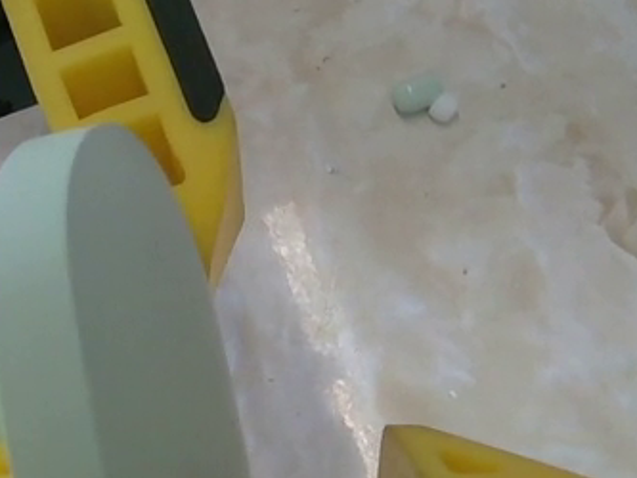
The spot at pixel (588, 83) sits 0.330 m from the camera.
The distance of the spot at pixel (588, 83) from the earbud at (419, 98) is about 0.071 m.
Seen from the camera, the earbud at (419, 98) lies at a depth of 0.332 m.
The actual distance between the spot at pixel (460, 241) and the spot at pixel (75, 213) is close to 0.255 m.
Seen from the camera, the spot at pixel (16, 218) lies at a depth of 0.062 m.
